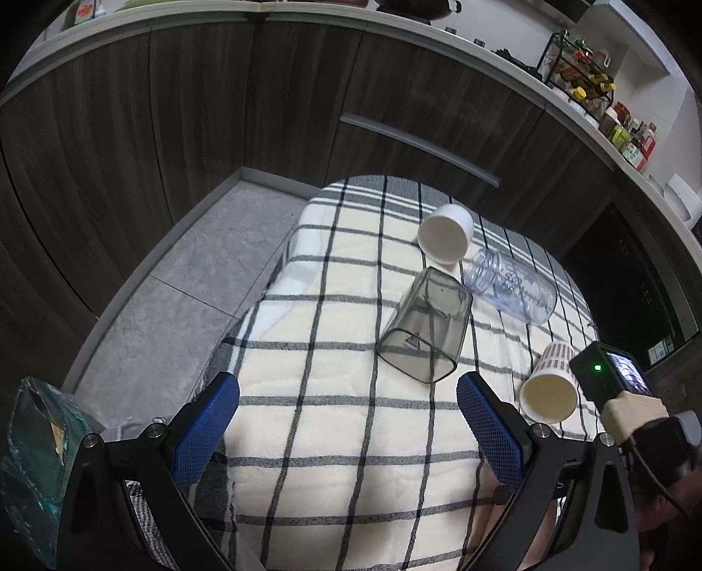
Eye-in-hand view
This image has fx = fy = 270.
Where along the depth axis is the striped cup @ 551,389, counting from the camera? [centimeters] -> The depth is 21.5 centimeters.
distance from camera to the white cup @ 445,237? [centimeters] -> 31.3 centimeters or so.
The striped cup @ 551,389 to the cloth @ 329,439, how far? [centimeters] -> Roughly 23.2 centimeters.
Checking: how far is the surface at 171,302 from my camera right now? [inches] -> I'd estimate 28.3 inches.
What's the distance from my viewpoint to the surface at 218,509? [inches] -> The camera is 5.3 inches from the surface at 218,509.
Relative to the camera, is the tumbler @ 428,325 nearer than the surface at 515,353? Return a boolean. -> true
